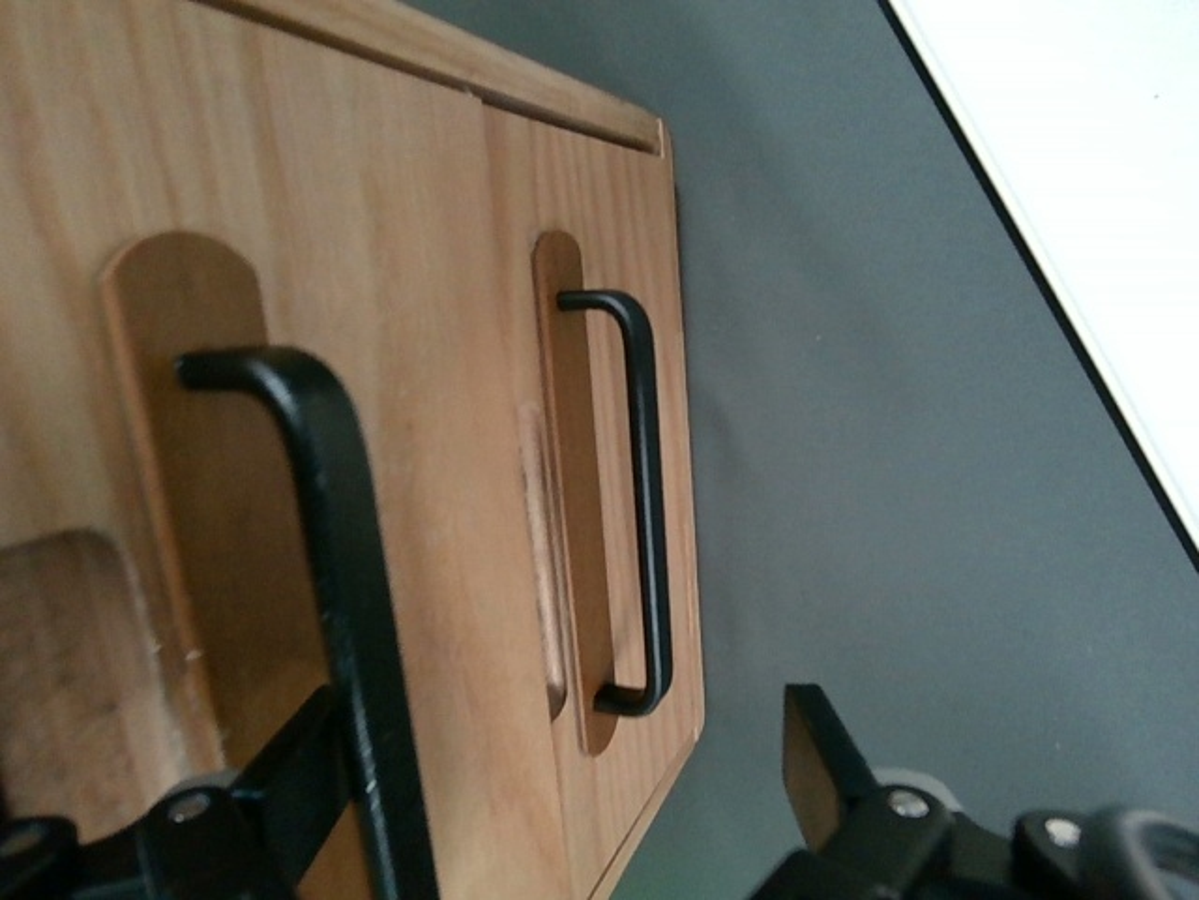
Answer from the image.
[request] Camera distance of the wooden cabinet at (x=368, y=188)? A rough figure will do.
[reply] 18 cm
